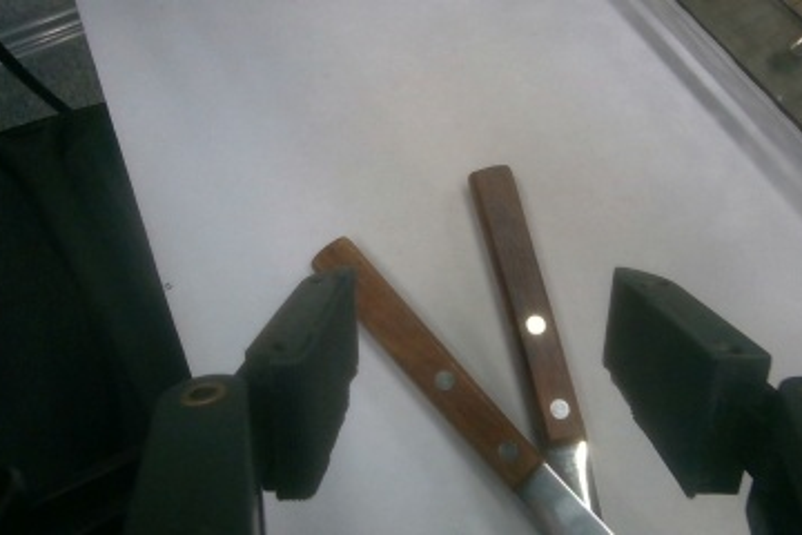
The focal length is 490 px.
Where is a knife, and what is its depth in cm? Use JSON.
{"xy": [457, 395], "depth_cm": 14.7}
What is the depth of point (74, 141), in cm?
26.8
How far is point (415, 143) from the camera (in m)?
0.193
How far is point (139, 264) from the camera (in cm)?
20.9
